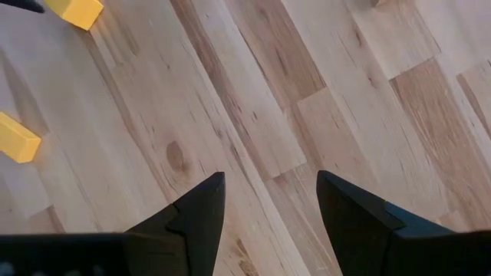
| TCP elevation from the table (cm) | 11.4 |
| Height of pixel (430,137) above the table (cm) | 0.0 |
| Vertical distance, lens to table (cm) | 22.2 |
